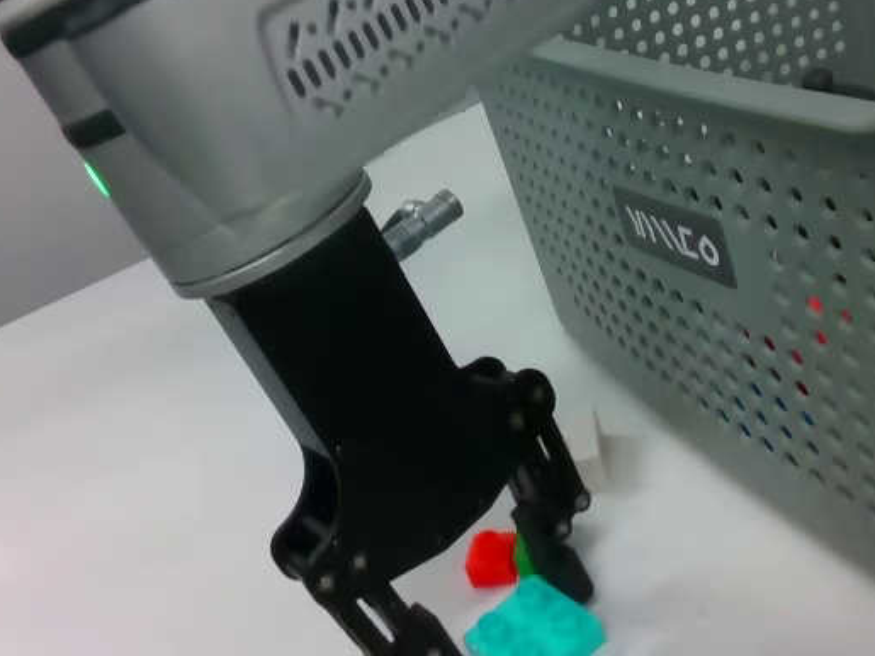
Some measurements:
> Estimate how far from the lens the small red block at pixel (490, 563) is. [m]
0.341
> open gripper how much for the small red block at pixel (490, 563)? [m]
0.015
